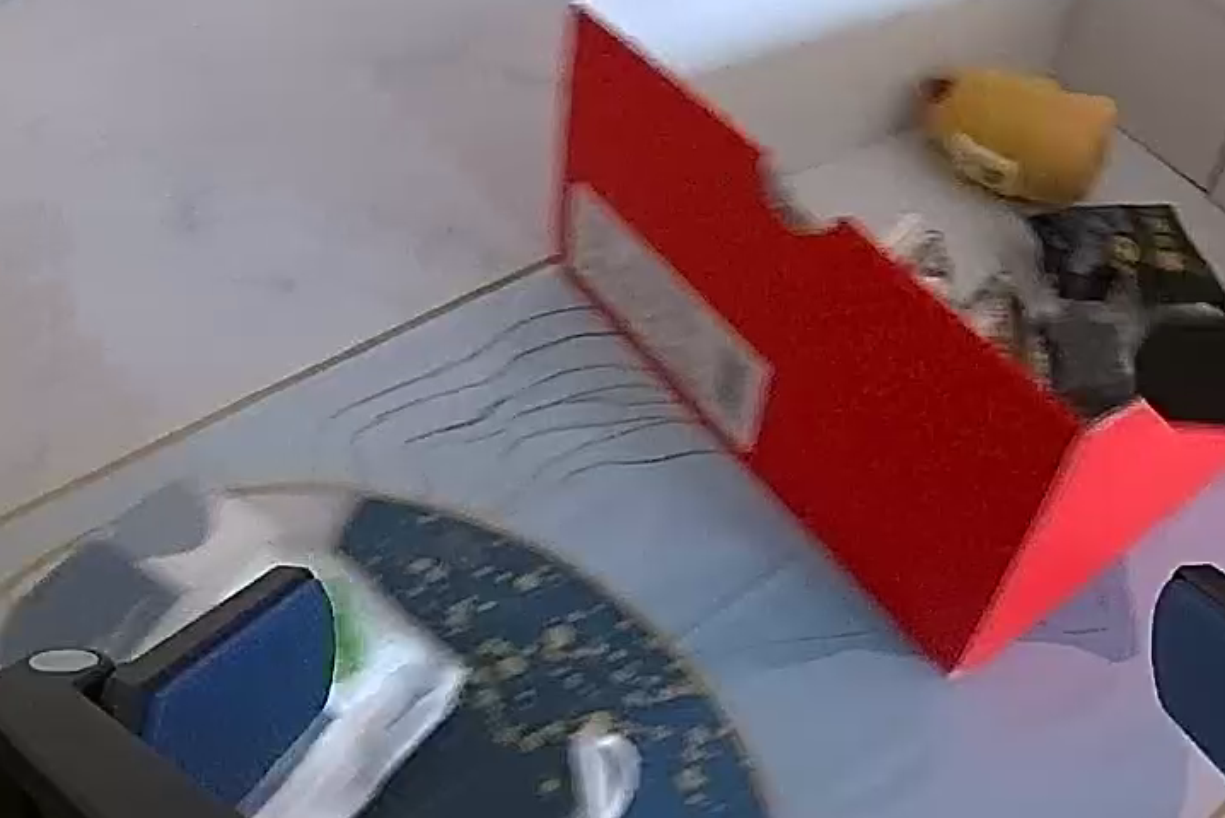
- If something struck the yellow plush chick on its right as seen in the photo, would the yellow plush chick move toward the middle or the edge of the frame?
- the middle
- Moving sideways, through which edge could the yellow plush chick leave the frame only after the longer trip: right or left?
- left
